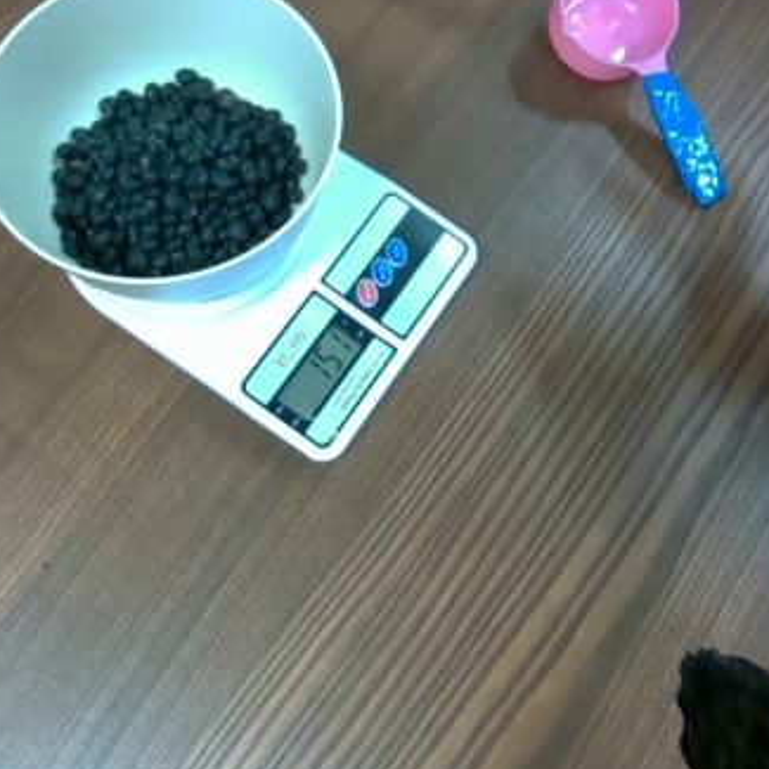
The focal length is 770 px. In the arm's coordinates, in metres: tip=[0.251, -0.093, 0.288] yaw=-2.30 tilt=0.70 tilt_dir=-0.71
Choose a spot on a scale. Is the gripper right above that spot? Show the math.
Scale: pixel (296, 346)
Going straight down, the gripper lands at: (353, 629)
Error right in the image ≈ -0.030 m
Error up in the image ≈ 0.143 m
Image right, in the arm's axes = (cos(yaw), sin(yaw)) = (cos(-2.30), sin(-2.30)) = (-0.666, -0.746)
Image up, in the arm's axes = (-sin(yaw), cos(yaw)) = (0.746, -0.666)
Move = error right × image right + error up × image up = -0.030 × (-0.666, -0.746) + 0.143 × (0.746, -0.666) = (0.127, -0.073) m
Goal = tip + move = (0.251, -0.093) + (0.127, -0.073) = (0.378, -0.166) m
Distance to move = √(0.127² + (-0.073)²) = 0.146 m
Lined up (within 0.02 m)? 0.146 ≥ 0.02, so no
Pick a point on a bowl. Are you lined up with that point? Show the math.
Bowl: pixel (107, 39)
Going straight down, the gripper lands at: (353, 629)
Error right in the image ≈ -0.125 m
Error up in the image ≈ 0.289 m
Image right, in the arm's axes = (cos(yaw), sin(yaw)) = (cos(-2.30), sin(-2.30)) = (-0.666, -0.746)
Image up, in the arm's axes = (-sin(yaw), cos(yaw)) = (0.746, -0.666)
Move = error right × image right + error up × image up = -0.125 × (-0.666, -0.746) + 0.289 × (0.746, -0.666) = (0.299, -0.099) m
Goal = tip + move = (0.251, -0.093) + (0.299, -0.099) = (0.550, -0.192) m
Distance to move = √(0.299² + (-0.099)²) = 0.315 m
Lined up (within 0.02 m)? 0.315 ≥ 0.02, so no
